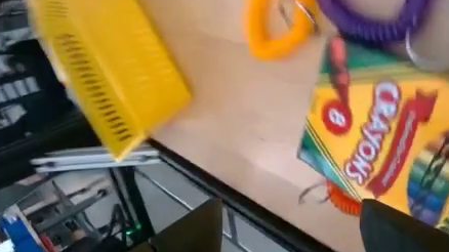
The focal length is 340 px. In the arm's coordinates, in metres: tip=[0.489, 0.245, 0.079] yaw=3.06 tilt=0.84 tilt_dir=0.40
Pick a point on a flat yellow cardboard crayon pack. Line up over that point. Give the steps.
Flat yellow cardboard crayon pack: at (430, 159)
Going straight down, the gripper lands at: (392, 131)
Error right in the image ≈ 0.018 m
Error up in the image ≈ -0.004 m
Image right, in the arm's axes = (cos(yaw), sin(yaw)) = (cos(3.06), sin(3.06)) = (-0.997, 0.082)
Image up, in the arm's axes = (-sin(yaw), cos(yaw)) = (-0.082, -0.997)
Move = error right × image right + error up × image up = 0.018 × (-0.997, 0.082) + (-0.004) × (-0.082, -0.997) = (-0.018, 0.005) m
New position = tip + move = (0.489, 0.245) + (-0.018, 0.005) = (0.471, 0.250) m
Distance to move = √((-0.018)² + 0.005²) = 0.019 m
Lined up before the move (within 0.02 m)? 0.019 < 0.02, so yes
